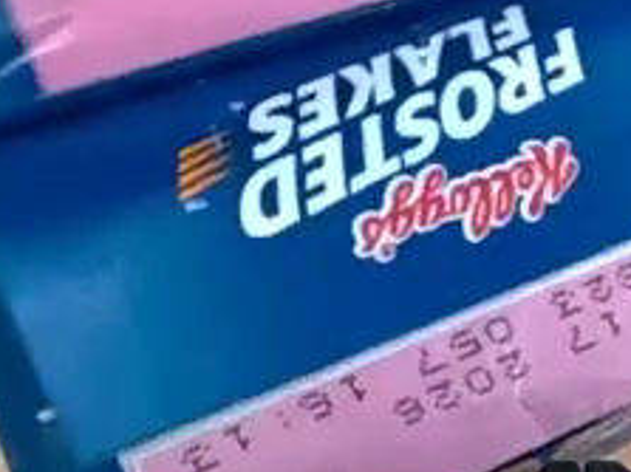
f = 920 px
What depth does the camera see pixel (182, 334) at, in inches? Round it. About 4 inches.
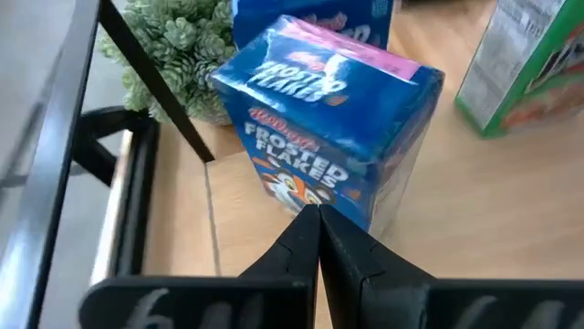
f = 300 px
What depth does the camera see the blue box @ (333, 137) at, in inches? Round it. About 3 inches.
